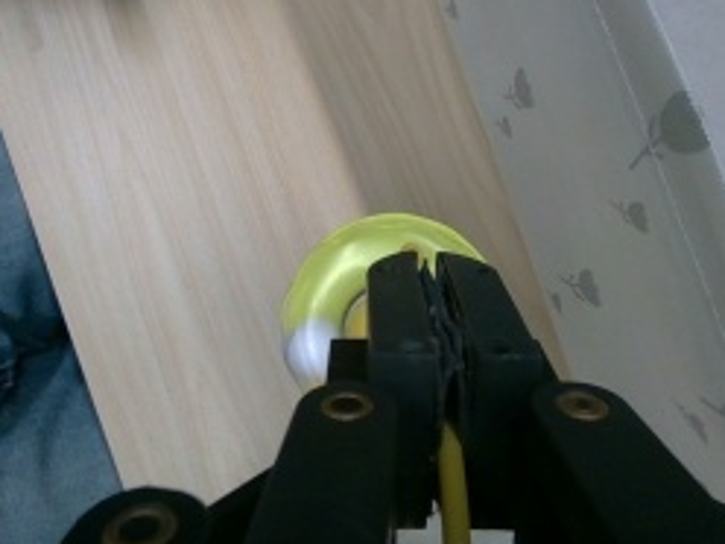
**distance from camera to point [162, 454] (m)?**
approximately 0.365 metres

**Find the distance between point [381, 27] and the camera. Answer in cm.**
approximately 38.3 centimetres

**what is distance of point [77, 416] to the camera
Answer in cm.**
approximately 41.0 centimetres

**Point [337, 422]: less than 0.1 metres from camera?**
yes

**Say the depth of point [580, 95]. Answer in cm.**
approximately 23.8 centimetres

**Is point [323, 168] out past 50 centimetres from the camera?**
no

